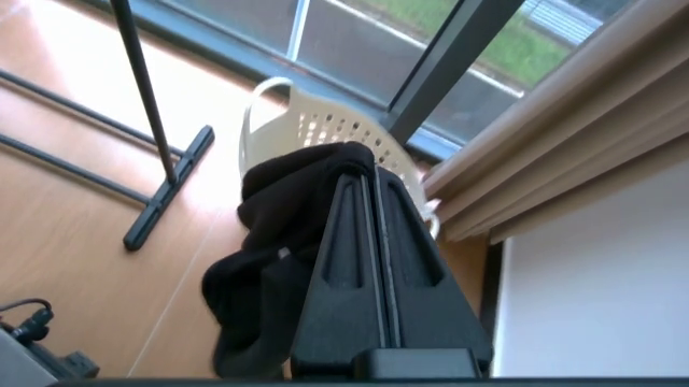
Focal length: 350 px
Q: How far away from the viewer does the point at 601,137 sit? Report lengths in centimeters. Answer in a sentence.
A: The point at 601,137 has a depth from the camera of 64.4 cm.
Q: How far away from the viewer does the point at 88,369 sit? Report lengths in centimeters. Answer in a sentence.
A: The point at 88,369 has a depth from the camera of 71.0 cm.
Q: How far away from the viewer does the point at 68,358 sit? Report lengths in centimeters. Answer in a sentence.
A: The point at 68,358 has a depth from the camera of 70.8 cm.
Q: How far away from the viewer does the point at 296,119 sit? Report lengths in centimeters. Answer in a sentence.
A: The point at 296,119 has a depth from the camera of 89.6 cm.
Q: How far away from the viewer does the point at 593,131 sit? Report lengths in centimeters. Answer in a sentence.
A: The point at 593,131 has a depth from the camera of 66.3 cm.
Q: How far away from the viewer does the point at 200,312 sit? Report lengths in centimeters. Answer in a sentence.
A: The point at 200,312 has a depth from the camera of 81.5 cm.
